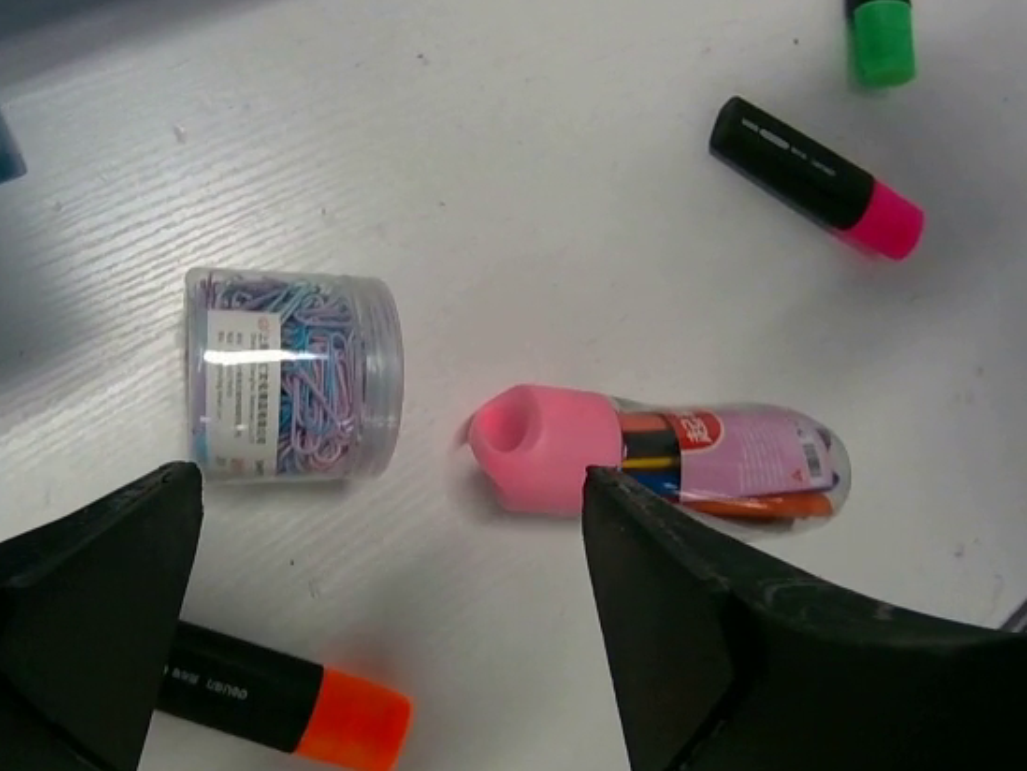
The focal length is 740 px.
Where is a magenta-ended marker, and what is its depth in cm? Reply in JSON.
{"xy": [809, 176], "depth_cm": 30.1}
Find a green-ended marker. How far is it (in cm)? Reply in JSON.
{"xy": [891, 4], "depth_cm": 31.9}
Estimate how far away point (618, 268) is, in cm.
28.3
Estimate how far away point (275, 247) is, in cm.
24.0
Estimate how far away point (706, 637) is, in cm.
8.7
